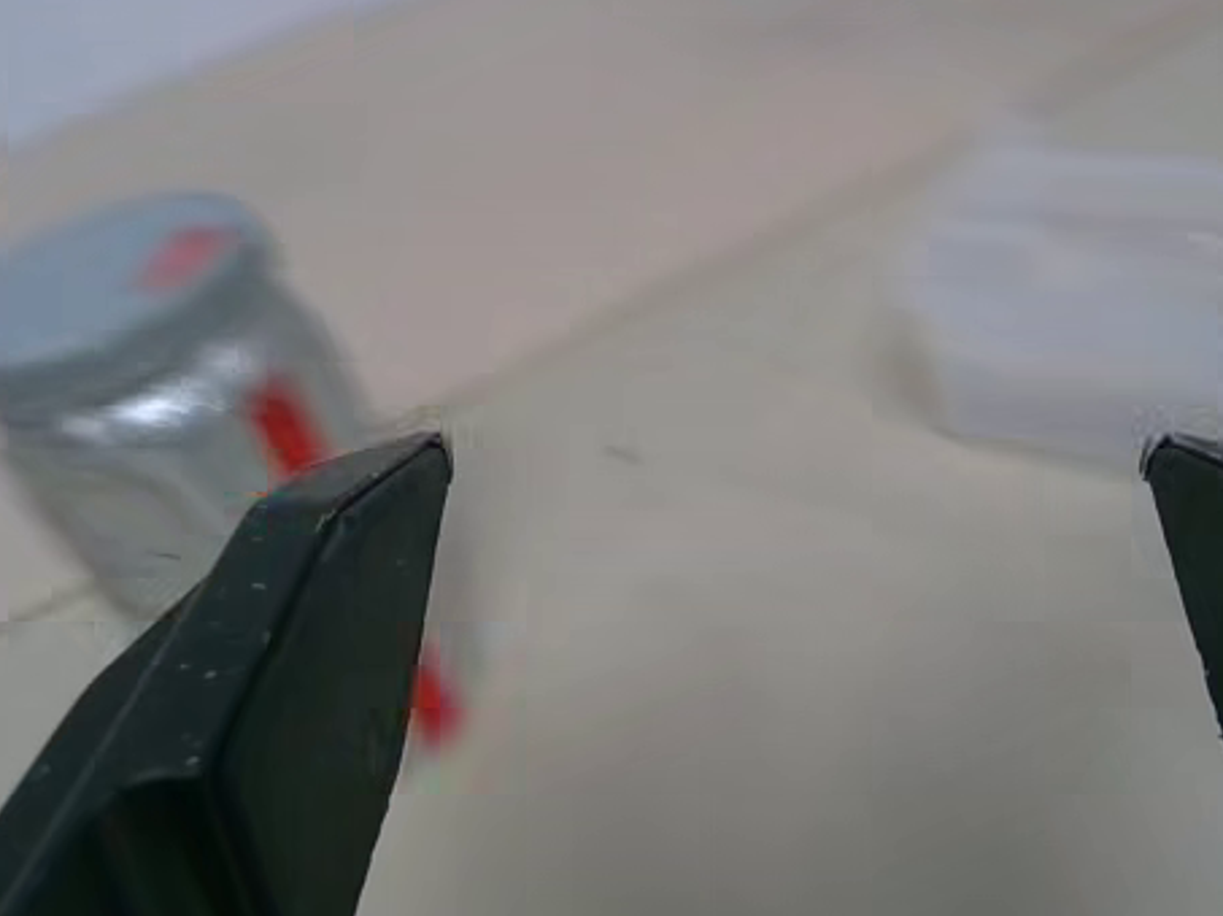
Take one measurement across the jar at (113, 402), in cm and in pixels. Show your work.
True span: about 5.0 cm
Edges: (14, 477), (280, 278)
Apparent span = sqrt((280 - 14)^2 + (477 - 278)^2) = 332 px
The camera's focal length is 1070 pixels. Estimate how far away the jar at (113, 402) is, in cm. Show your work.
Depth = focal length * true span / apparent span = 1070 * 5.0 / 332 = 16.1 cm
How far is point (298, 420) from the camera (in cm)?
17.3
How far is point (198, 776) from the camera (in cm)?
5.8
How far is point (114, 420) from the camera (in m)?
0.157
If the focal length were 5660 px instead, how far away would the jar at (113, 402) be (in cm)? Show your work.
Depth = focal length * true span / apparent span = 5660 * 5.0 / 332 = 85.2 cm
